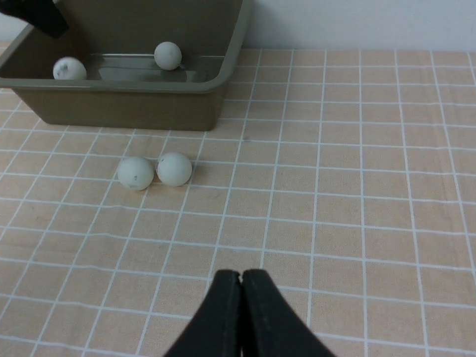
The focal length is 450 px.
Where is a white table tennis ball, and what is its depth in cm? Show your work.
Pixel: (167, 50)
Opposite edges: (154, 56), (181, 56)
Size in the image = 181 - 154 = 27 px
True size: about 3.9 cm
Depth = focal length * true size / size in the image = 450 * 3.9 / 27 = 65.0 cm
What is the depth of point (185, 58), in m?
0.691
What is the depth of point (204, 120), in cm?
55.2
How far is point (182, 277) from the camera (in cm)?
43.7
